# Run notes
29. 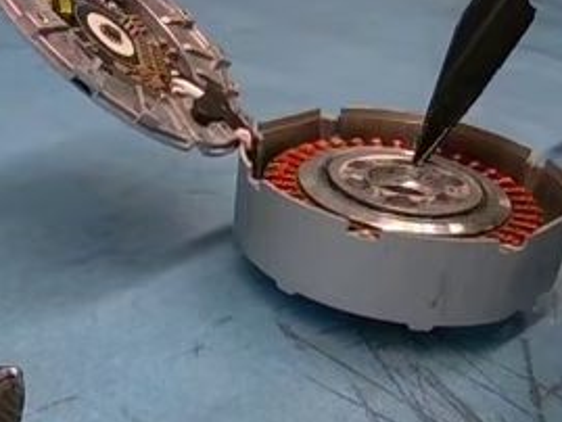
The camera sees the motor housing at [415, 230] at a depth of 21.0 centimeters.
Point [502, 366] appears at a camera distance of 21.2 centimeters.
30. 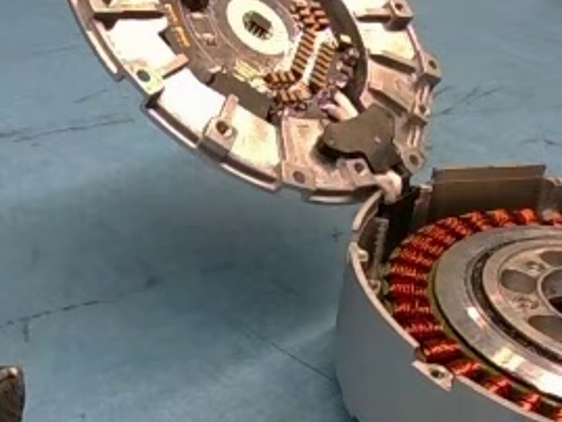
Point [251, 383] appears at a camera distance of 16.5 centimeters.
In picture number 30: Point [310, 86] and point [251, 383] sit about 6.7 centimeters from each other.
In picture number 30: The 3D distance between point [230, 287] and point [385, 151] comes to 4.8 centimeters.
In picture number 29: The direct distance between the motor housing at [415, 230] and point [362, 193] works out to 2.2 centimeters.
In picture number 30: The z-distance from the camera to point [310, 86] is 18.9 centimeters.
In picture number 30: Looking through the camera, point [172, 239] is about 21.0 centimeters away.
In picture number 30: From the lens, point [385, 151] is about 18.0 centimeters away.
